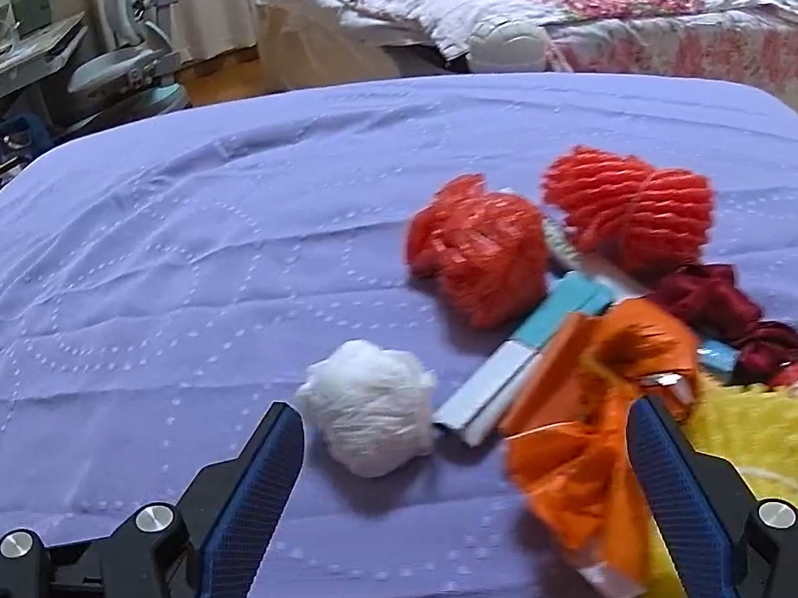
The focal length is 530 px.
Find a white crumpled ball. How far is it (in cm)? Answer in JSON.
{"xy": [369, 416], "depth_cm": 16.0}
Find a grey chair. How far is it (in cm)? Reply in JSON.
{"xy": [128, 55], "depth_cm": 176.6}
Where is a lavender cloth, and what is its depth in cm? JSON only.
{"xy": [128, 299], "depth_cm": 24.4}
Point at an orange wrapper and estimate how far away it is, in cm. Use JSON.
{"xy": [577, 453], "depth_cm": 13.9}
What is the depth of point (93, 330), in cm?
22.7
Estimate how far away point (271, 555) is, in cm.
15.0
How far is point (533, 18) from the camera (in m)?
0.618
